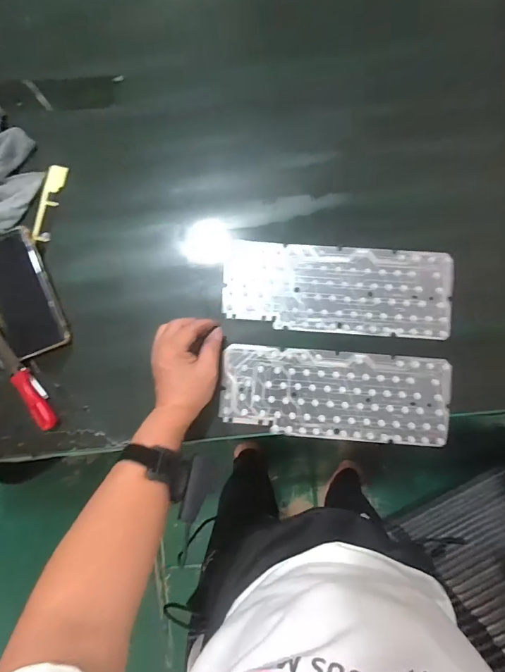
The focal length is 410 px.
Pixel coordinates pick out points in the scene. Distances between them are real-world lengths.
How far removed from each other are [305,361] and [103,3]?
584 mm

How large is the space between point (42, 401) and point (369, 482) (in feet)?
3.50

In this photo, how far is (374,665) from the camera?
0.28m

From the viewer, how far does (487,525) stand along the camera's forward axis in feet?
3.00

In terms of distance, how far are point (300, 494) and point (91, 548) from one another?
0.97 meters

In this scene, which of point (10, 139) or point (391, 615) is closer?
point (391, 615)

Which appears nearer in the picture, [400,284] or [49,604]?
[49,604]

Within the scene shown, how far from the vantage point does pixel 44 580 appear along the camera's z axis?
1.062 feet

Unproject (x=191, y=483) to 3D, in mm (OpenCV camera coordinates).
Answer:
(-183, 442, 1214)

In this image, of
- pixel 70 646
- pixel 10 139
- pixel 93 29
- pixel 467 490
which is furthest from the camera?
pixel 467 490

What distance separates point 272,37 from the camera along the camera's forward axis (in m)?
0.68

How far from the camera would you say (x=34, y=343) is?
0.52 meters

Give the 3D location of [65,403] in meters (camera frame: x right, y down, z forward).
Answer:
(-0.238, 0.086, 0.517)

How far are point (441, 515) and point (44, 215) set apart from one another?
1.08 metres

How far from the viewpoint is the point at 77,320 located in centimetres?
52.5

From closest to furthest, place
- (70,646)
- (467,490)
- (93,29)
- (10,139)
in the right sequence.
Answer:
1. (70,646)
2. (10,139)
3. (93,29)
4. (467,490)

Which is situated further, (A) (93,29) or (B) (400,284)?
(A) (93,29)

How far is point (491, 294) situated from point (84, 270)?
0.63m

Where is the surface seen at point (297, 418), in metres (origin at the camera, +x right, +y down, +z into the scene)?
(0.058, 0.104, 0.515)

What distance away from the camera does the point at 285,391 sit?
0.52m

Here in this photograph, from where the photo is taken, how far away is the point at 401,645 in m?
0.29

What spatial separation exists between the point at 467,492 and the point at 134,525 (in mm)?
948

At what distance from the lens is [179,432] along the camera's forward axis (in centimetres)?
44.4
